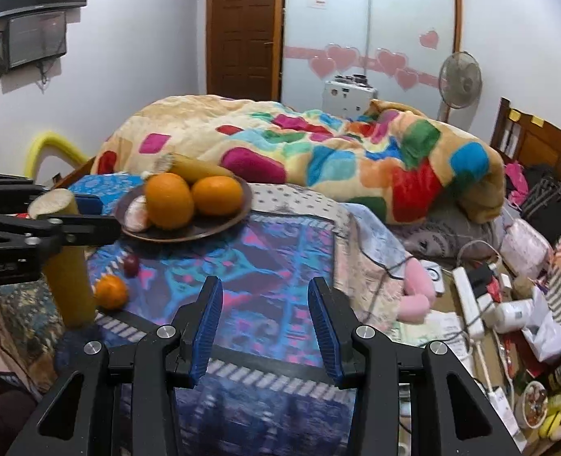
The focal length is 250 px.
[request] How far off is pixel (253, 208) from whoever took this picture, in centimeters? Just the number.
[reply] 34.9
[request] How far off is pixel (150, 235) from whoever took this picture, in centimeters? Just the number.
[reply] 26.4
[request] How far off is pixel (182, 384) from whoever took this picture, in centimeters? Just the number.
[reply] 6.0
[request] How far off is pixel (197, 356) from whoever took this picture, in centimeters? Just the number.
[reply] 6.7
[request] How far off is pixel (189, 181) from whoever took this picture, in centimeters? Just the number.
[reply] 30.3
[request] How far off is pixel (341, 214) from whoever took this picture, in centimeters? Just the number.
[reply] 37.1
